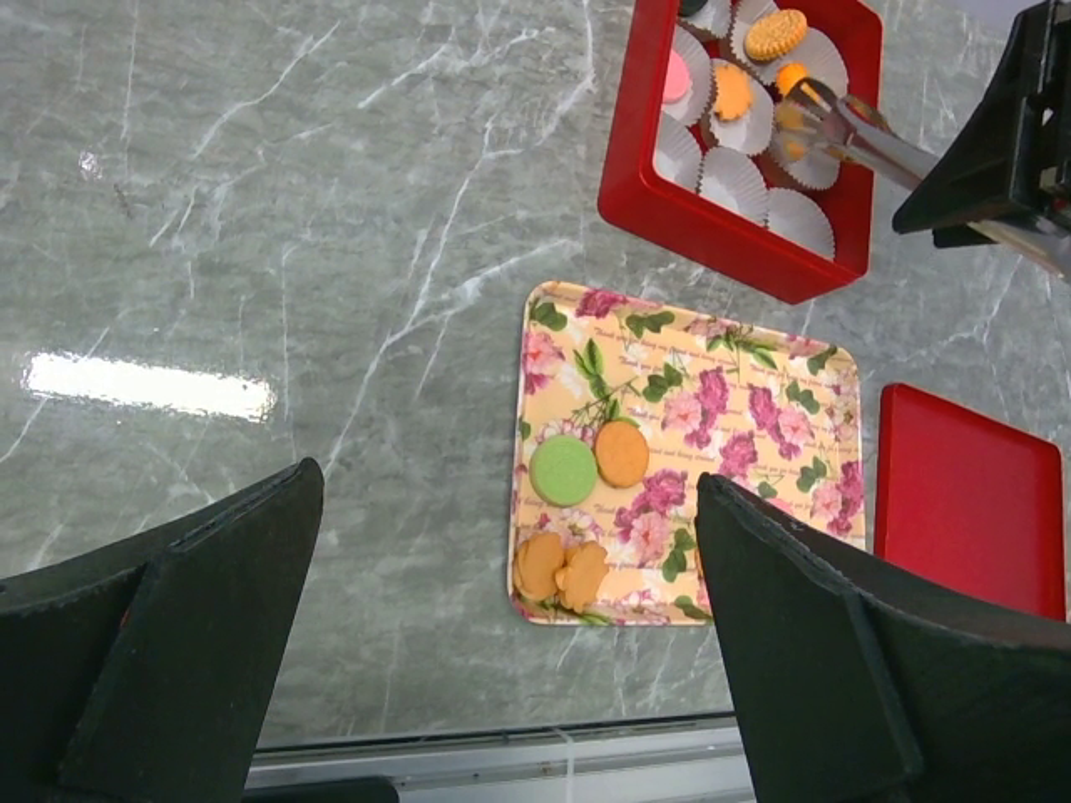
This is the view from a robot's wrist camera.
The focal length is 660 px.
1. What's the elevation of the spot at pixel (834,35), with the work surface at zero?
36 millimeters
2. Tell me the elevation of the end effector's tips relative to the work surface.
238 millimeters
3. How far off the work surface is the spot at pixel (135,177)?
0 millimeters
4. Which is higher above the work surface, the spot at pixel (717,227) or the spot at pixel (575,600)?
the spot at pixel (717,227)
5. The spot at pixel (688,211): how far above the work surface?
54 millimeters
